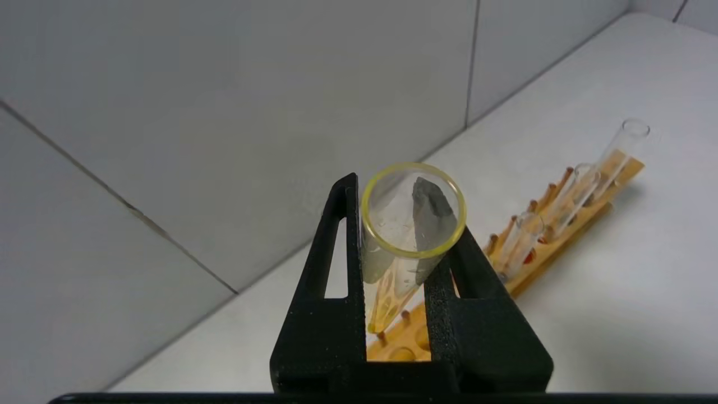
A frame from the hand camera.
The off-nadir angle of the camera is 35°.
